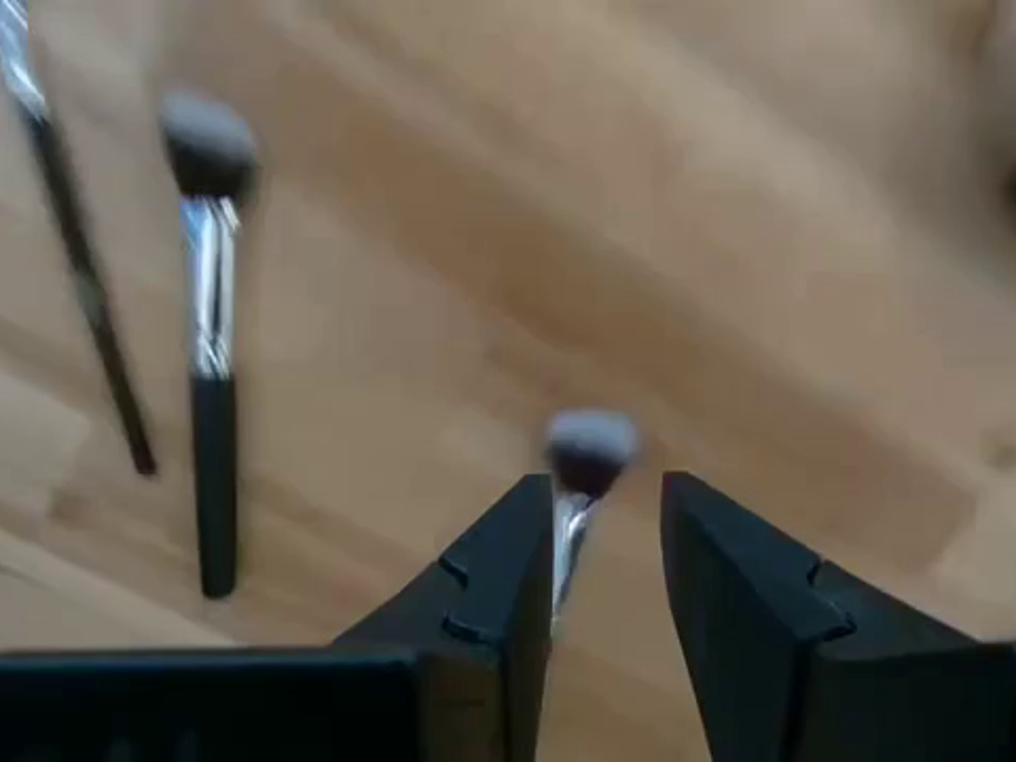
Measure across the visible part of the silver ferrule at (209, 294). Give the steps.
True span ≈ 4.9 cm
Edges: (209, 197), (209, 377)
Apparent span = 377 - 197 = 180 px
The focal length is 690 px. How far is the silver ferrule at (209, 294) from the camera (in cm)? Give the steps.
Distance from the camera = focal length · true span / apparent span = 690 · 4.9 / 180 = 18.8 cm
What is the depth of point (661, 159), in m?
0.199
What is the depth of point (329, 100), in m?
0.188
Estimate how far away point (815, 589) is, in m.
0.068
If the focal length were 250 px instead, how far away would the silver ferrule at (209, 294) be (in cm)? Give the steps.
Distance from the camera = focal length · true span / apparent span = 250 · 4.9 / 180 = 6.8 cm
